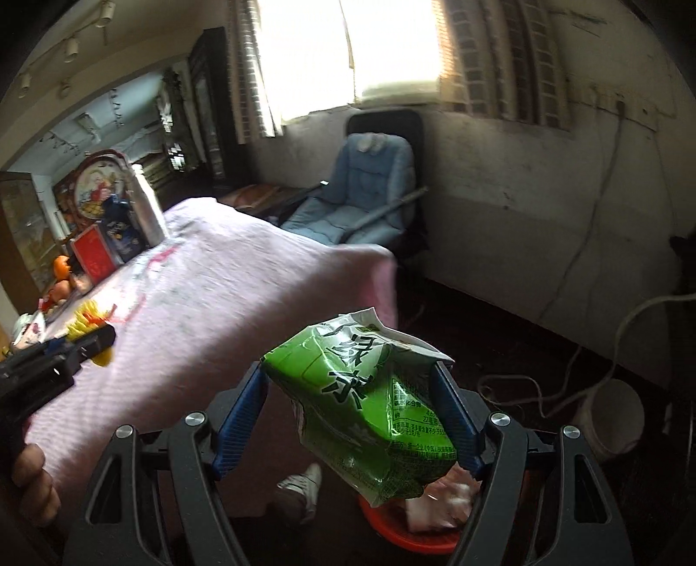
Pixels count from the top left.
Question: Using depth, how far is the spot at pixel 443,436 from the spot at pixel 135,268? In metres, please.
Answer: 0.620 metres

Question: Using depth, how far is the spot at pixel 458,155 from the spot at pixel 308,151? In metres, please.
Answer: 0.870 metres

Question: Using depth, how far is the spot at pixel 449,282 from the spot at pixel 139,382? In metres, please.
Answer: 1.188 metres

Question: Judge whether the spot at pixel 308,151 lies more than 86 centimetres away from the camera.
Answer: yep

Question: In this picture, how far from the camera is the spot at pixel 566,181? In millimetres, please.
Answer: 544 millimetres

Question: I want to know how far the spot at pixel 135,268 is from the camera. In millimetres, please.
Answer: 439 millimetres

